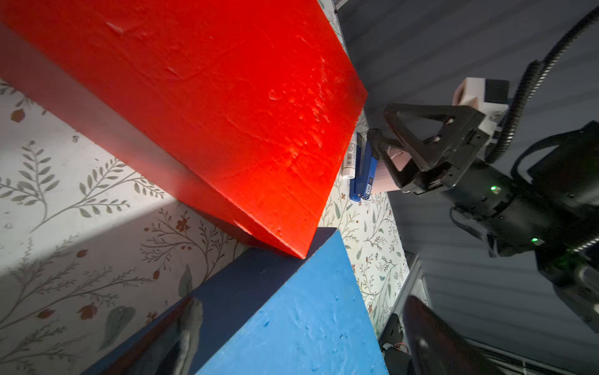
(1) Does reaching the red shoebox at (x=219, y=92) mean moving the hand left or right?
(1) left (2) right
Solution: 1
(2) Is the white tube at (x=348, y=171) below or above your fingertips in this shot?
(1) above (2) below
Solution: 1
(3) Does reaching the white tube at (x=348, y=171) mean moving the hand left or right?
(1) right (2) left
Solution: 1
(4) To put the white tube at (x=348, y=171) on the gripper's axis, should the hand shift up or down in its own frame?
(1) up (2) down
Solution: 2
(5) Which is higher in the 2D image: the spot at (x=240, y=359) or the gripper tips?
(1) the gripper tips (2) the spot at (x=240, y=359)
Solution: 1
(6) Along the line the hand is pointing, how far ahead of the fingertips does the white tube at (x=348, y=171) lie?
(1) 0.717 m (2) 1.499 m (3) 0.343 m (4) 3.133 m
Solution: 3
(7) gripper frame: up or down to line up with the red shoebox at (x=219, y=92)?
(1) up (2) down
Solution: 1
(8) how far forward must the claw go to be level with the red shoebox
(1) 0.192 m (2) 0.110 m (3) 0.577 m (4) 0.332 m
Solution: 2
